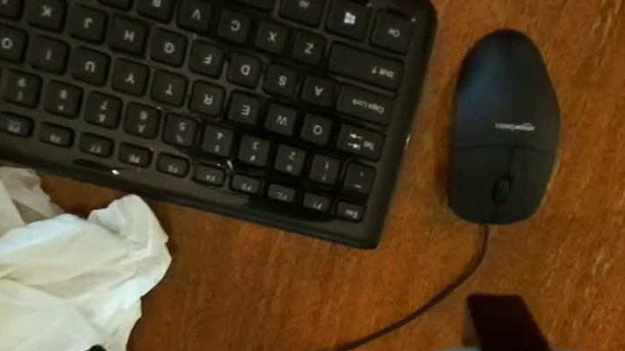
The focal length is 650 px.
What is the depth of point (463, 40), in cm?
35.8
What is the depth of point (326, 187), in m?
0.351
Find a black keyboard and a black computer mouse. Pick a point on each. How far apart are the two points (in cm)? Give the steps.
Black keyboard: pixel (189, 77), depth ~ 32.6 cm
Black computer mouse: pixel (507, 108), depth ~ 34.3 cm
Gap across the image ~ 16.4 cm
Depth gap = 34.3 - 32.6 = 1.7 cm
Total distance = sqrt(gap across the image**2 + depth gap**2) = sqrt(16.4**2 + 1.7**2) = 16.5 cm
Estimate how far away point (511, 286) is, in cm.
40.4
